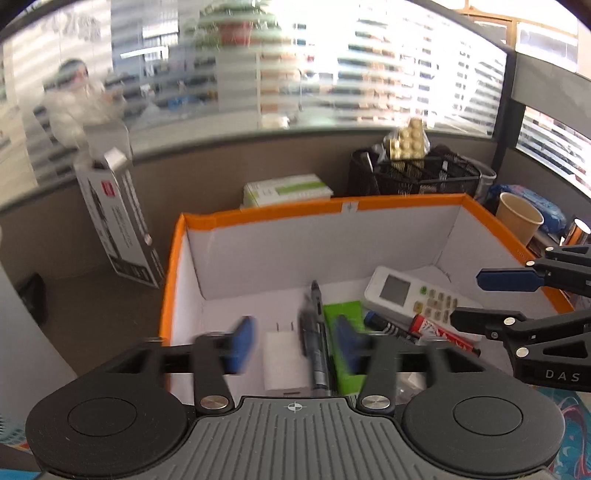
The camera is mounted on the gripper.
The camera depth at the spot at pixel (232, 191) is 0.319 meters.
The depth gap between the spot at pixel (328, 362) and the farther spot at pixel (299, 67) is 0.053 meters.
Depth comparison of the spot at pixel (397, 276) and the spot at pixel (336, 188): the farther is the spot at pixel (336, 188).
From the lens, the spot at pixel (89, 244) is about 0.273 meters away.
From where the picture was taken, the spot at pixel (488, 125) is about 0.415 meters away.
Measured point to point, the spot at pixel (232, 191) and the spot at pixel (336, 188) are 0.140 meters apart.
